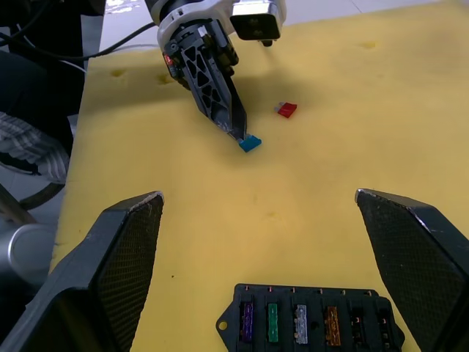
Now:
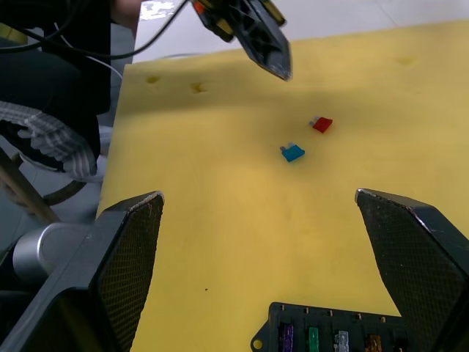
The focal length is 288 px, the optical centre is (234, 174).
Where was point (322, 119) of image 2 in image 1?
[287, 104]
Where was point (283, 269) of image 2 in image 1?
[249, 252]
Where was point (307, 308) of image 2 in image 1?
[270, 287]
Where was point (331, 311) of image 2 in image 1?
[294, 288]
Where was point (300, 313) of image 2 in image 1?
[263, 292]
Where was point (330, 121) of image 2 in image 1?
[295, 106]
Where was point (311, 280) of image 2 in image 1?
[276, 260]
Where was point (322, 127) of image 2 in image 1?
[287, 113]
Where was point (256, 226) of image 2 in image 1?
[221, 212]
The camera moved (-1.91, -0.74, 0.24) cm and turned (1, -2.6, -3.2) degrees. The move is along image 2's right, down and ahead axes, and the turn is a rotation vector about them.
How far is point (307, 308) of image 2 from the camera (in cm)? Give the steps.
Same point in image 1: (270, 287)
Lens distortion: small
Corrected for the turn = (270, 287) rotated by (-1, 2.6, 3.2) degrees = (277, 296)
Disparity in x = 277 - 307 = -30 px
Pixels from centre = 277 - 234 = 43 px
Depth = (focal length * move right - pixels from centre * move ahead) / disparity = (288 * (-1.91) - 43 * 0.24) / (-30) = (-550.08 - 10.32) / (-30) = -560.4 / (-30) = 18.7 cm
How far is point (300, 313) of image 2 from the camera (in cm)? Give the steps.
Same point in image 1: (263, 292)
Lens distortion: small
Corrected for the turn = (263, 292) rotated by (-1, 2.6, 3.2) degrees = (270, 300)
Disparity in x = 270 - 300 = -30 px
Pixels from centre = 270 - 234 = 36 px
Depth = (focal length * move right - pixels from centre * move ahead) / disparity = (288 * (-1.91) - 36 * 0.24) / (-30) = (-550.08 - 8.64) / (-30) = -558.72 / (-30) = 18.6 cm
